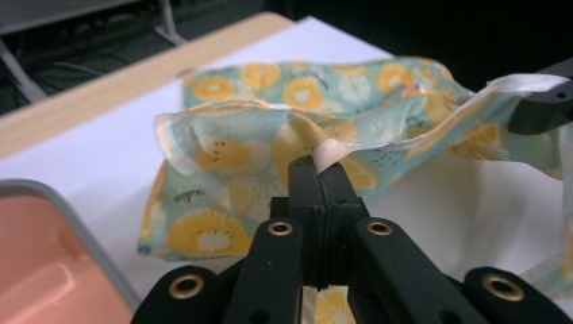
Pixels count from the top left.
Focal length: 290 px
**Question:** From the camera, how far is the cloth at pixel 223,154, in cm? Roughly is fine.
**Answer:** about 16 cm

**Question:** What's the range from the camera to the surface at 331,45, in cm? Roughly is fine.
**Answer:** about 47 cm

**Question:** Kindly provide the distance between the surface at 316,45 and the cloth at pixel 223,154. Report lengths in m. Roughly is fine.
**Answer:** about 0.37 m

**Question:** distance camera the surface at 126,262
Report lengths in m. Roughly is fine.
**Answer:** about 0.23 m

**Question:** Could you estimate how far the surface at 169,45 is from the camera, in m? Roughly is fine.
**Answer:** about 1.64 m

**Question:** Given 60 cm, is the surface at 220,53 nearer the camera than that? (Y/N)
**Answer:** Y

